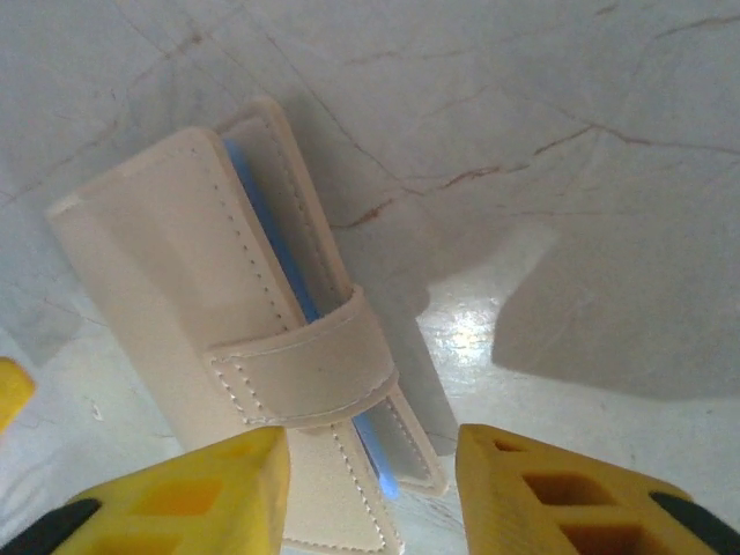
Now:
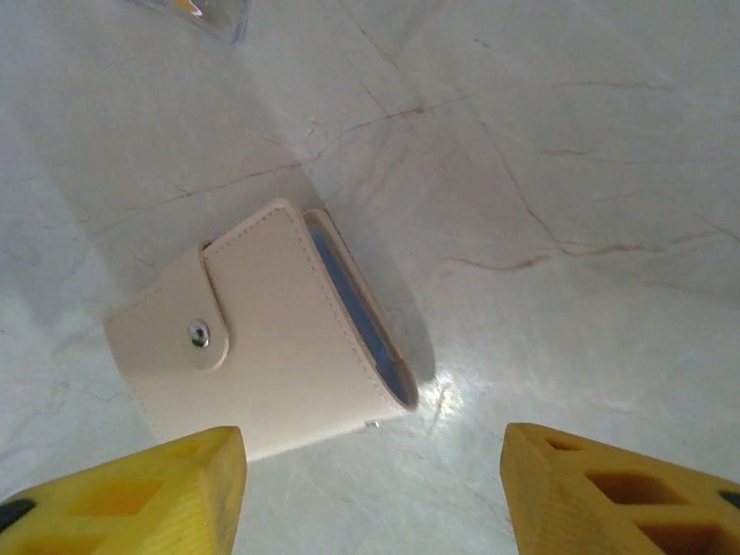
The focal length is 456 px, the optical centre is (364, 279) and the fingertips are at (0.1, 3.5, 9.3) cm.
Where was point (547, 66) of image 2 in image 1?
out of view
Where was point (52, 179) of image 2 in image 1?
out of view
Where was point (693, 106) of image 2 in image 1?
out of view
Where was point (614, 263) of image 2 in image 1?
[471, 195]
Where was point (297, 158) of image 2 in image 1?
[96, 132]
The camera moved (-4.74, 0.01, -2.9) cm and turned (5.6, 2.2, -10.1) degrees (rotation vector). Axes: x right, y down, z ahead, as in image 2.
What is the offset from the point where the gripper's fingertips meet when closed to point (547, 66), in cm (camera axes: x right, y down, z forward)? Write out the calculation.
In image 1: out of view, so can't triangulate
Estimated depth ≈ 11.5 cm
Right of the camera = (x − centre x) × depth / focal length = (547 − 364) × 11.5 / 456 = 4.6 cm
Down from the camera = (y − centre y) × depth / focal length = (66 − 279) × 11.5 / 456 = -5.4 cm
Offset = (right, down, depth) − fingertips = (4.6, -5.4, 11.5) − (0.1, 3.5, 9.3) = (4.5, -8.9, 2.2) cm
Between the fingers? no
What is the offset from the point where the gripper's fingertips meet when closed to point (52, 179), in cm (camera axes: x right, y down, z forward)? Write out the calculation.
In image 1: out of view, so can't triangulate
Estimated depth ≈ 20.4 cm
Right of the camera = (x − centre x) × depth / focal length = (52 − 364) × 20.4 / 456 = -14.0 cm
Down from the camera = (y − centre y) × depth / focal length = (179 − 279) × 20.4 / 456 = -4.5 cm
Offset = (right, down, depth) − fingertips = (-14.0, -4.5, 20.4) − (0.1, 3.5, 9.3) = (-14.1, -8.0, 11.1) cm
Between the fingers? no
